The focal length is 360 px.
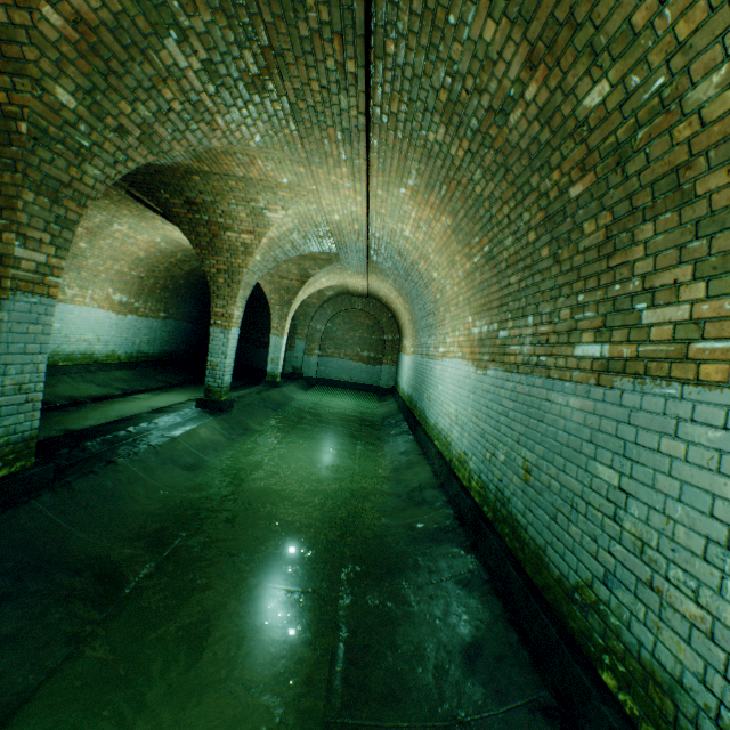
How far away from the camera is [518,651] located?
2428mm

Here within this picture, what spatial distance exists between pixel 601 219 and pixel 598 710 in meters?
2.74

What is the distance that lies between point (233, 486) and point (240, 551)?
143cm

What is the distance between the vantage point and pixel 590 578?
86.2 inches

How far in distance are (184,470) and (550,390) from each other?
4.85 meters

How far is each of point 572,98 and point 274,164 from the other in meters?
4.42

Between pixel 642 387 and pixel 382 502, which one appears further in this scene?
pixel 382 502

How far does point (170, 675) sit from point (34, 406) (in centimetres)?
272

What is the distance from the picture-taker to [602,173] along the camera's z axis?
2.23 meters

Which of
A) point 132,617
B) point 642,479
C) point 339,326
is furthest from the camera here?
point 339,326

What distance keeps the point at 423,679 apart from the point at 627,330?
8.44ft

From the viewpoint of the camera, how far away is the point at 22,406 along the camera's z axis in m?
3.35

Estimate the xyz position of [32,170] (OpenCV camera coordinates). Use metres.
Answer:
(-2.70, -1.58, 2.97)

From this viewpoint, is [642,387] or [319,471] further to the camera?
[319,471]

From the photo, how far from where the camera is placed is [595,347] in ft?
7.86

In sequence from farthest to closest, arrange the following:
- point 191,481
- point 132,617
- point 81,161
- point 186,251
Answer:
point 186,251
point 191,481
point 81,161
point 132,617

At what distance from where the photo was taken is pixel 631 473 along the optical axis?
1.98m

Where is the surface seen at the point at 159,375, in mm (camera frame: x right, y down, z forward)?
(-7558, 398, 13398)

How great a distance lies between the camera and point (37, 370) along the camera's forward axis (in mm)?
3447

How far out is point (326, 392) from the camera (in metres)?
16.9

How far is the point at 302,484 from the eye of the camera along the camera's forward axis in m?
5.90

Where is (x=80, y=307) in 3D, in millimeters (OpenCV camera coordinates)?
(-7882, -1595, 10109)

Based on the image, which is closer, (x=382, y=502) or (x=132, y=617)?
(x=132, y=617)
